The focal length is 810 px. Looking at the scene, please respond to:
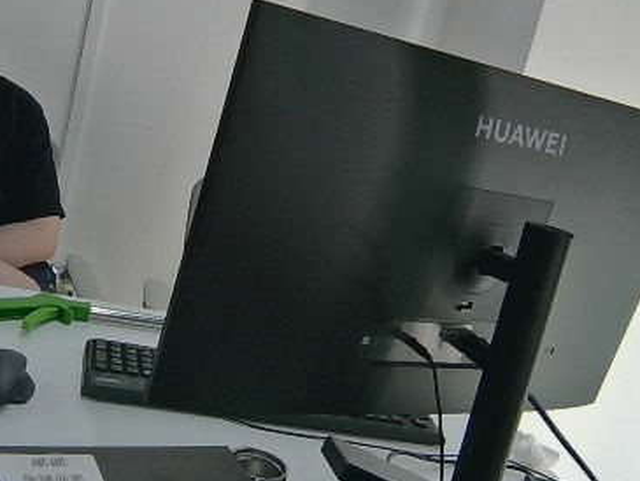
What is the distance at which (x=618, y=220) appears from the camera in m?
0.798

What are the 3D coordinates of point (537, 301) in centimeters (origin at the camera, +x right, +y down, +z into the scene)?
(16.9, 4.7, 65.2)

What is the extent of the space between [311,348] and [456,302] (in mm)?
142

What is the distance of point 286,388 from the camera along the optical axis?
669 mm

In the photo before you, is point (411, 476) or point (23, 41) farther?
point (23, 41)

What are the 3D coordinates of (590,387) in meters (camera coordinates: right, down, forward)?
(0.285, 0.155, 0.892)

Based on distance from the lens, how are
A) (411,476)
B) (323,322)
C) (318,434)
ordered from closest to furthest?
(323,322)
(411,476)
(318,434)

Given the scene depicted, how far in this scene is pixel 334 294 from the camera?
65.4 cm

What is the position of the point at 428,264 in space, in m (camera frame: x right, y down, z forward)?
(0.090, 0.020, 0.688)

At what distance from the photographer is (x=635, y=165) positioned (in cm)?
78.0

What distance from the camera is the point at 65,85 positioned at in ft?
7.366

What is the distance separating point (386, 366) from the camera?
0.710 meters

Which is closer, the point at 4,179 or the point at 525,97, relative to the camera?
the point at 525,97

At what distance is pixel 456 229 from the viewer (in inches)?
27.09

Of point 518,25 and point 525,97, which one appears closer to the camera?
point 525,97

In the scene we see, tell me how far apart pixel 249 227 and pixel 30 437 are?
14.13 inches

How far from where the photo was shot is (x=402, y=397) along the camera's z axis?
28.94 inches

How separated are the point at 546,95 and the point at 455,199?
0.118m

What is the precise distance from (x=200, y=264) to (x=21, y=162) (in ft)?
3.621

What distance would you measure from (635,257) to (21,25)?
1853mm

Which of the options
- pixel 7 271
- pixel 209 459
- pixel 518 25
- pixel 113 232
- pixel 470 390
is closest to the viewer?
pixel 209 459

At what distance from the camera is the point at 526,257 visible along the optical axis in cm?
65.6

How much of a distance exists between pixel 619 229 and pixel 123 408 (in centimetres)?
54.8
